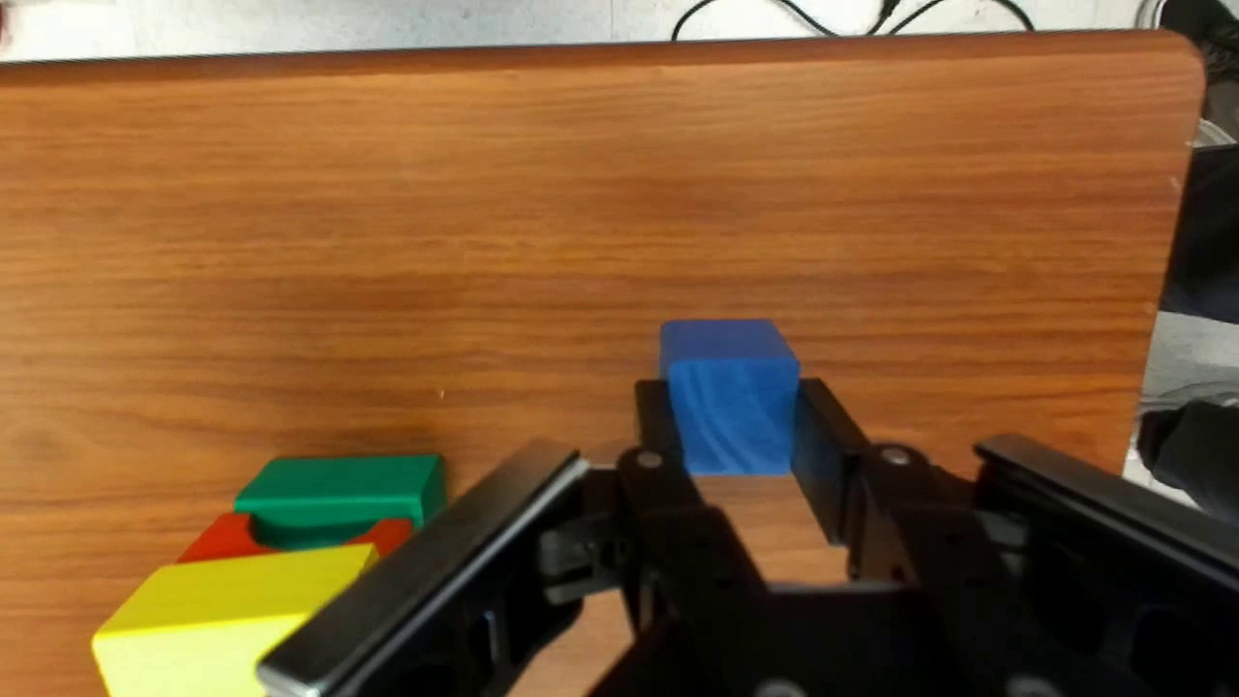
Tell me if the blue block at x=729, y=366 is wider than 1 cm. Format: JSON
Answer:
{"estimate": true}
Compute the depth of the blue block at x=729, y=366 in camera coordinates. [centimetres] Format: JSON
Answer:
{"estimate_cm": 15.8}
